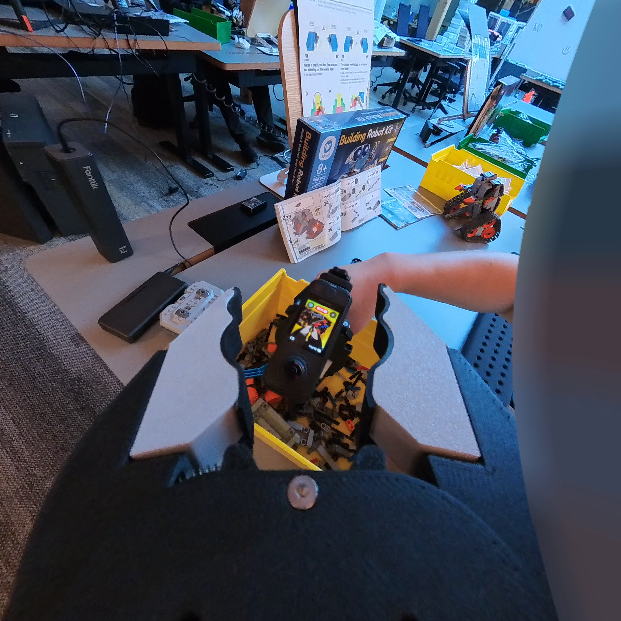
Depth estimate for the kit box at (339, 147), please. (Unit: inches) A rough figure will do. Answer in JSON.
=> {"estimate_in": 21}
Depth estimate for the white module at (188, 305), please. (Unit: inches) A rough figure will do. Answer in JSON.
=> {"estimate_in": 16}
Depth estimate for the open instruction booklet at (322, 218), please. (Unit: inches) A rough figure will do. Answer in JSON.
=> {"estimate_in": 23}
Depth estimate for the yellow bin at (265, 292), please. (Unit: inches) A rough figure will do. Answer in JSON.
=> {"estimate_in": 15}
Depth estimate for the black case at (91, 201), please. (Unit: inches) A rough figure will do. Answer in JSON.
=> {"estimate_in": 15}
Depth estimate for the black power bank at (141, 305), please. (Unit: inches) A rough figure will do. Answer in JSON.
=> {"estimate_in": 16}
